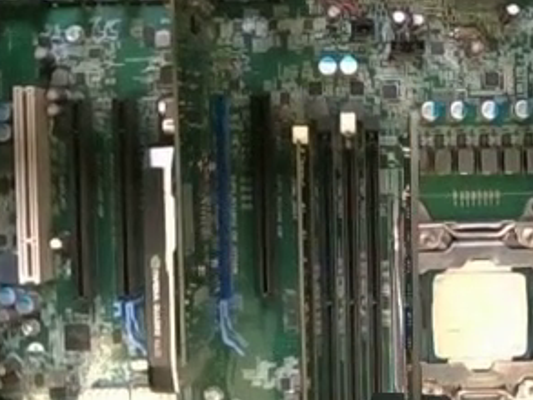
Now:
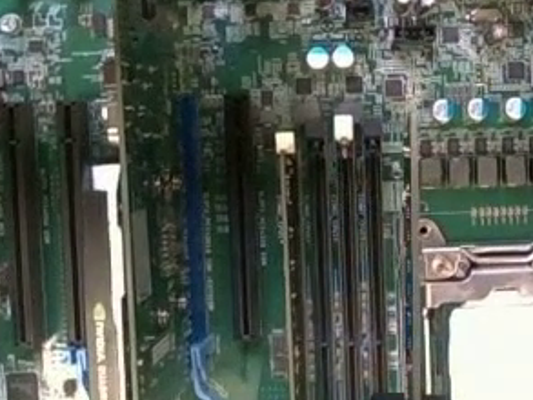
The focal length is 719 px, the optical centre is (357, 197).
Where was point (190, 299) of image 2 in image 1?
[219, 262]
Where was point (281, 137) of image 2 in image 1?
[297, 130]
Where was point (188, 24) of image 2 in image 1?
[221, 37]
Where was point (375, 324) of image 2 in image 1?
[372, 287]
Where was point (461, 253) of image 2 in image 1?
[443, 228]
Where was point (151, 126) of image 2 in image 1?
[196, 118]
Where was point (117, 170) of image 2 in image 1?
[171, 151]
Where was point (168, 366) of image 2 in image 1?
[204, 311]
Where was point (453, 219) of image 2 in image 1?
[438, 200]
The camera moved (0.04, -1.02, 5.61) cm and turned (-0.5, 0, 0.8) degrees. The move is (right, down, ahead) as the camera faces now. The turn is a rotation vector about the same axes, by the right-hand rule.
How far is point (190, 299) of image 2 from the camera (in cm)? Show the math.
In image 1: (219, 262)
Lens distortion: small
Corrected for the turn = (219, 262) rotated by (0.5, 0, -0.8) degrees = (220, 258)
Disparity in y = 258 − 299 = -41 px
Pixels from centre = 258 − 197 = 61 px
Depth = (focal length × move down − pixels from centre × move ahead) ÷ disparity = (719 × (-1.02) − 61 × 5.61) ÷ (-41) = (-733.38 − 342.21) ÷ (-41) = -1075.59 ÷ (-41) = 26.2 cm
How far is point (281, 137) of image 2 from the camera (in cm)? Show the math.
In image 1: (297, 130)
Lens distortion: small
Corrected for the turn = (297, 130) rotated by (0.5, 0, -0.8) degrees = (296, 125)
Disparity in x = 296 − 281 = 15 px
Pixels from centre = 296 − 357 = -61 px
Depth = (focal length × move right − pixels from centre × move ahead) ÷ disparity = (719 × 0.04 − (-61) × 5.61) ÷ 15 = (28.76 − (-342.21)) ÷ 15 = 370.97 ÷ 15 = 24.7 cm
